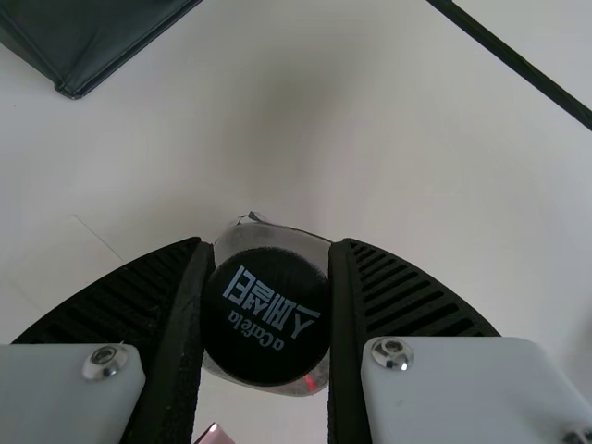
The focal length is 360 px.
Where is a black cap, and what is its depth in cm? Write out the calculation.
Location: (265, 301)
Edge pixels: (265, 248), (265, 385)
Size in the image = 385 - 248 = 137 px
Actual size ≈ 3.8 cm
Distance from the camera = focal length × actual size / size in the image = 360 × 3.8 / 137 = 10.0 cm
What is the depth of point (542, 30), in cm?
33.3
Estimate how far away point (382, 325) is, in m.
0.08
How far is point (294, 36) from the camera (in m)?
0.31
